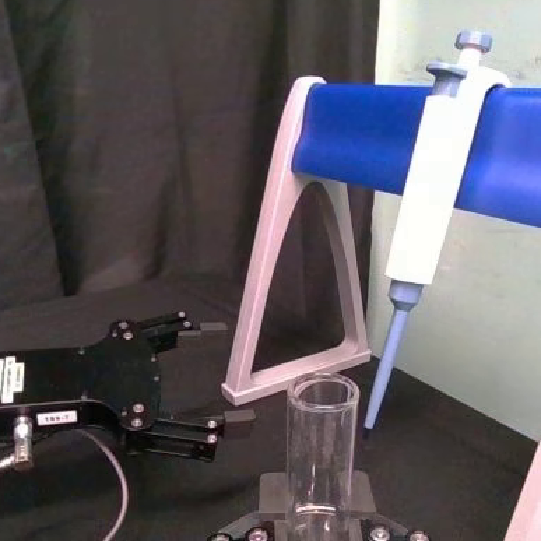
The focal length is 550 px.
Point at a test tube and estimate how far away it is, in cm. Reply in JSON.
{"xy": [318, 453], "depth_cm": 13.7}
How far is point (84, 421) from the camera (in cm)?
31.4
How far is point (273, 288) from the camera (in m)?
0.893
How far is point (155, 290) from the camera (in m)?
0.746
